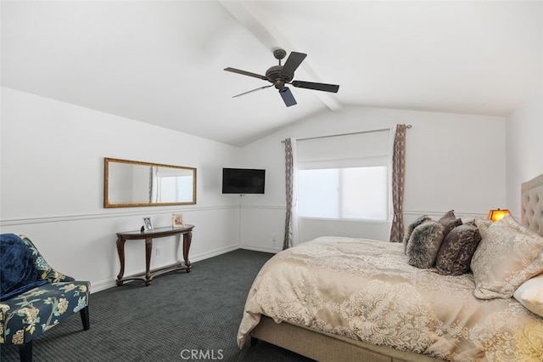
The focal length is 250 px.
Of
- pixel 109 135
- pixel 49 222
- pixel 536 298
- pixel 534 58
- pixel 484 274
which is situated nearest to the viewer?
pixel 536 298

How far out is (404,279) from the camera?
5.52ft

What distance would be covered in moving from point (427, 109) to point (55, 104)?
5105 mm

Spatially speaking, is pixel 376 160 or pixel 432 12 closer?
pixel 432 12

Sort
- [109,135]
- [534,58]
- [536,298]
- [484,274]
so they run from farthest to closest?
[109,135] → [534,58] → [484,274] → [536,298]

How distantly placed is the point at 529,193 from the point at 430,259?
57.9 inches

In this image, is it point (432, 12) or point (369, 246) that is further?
point (369, 246)

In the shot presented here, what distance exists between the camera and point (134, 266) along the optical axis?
373cm

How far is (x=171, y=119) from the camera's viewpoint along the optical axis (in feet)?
13.0

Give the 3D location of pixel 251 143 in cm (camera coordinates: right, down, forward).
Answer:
(-46, -87, 577)

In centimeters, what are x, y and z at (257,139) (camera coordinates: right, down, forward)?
(-32, -93, 567)

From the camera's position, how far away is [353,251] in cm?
247

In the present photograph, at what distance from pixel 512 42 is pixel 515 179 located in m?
2.14

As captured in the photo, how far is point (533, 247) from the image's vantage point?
1480mm

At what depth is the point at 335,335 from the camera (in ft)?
5.74

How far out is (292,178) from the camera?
5.12 metres

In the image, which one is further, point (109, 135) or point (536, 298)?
point (109, 135)

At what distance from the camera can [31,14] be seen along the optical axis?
191cm

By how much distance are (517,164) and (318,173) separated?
2.87 metres

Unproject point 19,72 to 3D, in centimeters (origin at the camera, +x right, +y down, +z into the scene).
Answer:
(-246, -106, 244)

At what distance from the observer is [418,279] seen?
167 centimetres

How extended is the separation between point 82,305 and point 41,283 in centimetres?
42

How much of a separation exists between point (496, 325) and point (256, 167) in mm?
4747
